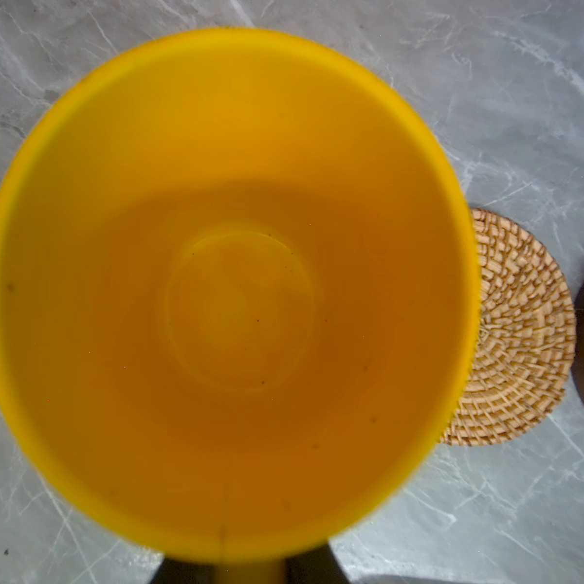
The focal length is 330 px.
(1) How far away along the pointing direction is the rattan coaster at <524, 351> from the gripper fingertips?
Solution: 2.5 inches.
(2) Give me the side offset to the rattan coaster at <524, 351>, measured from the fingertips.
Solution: Right by 5.2 inches.
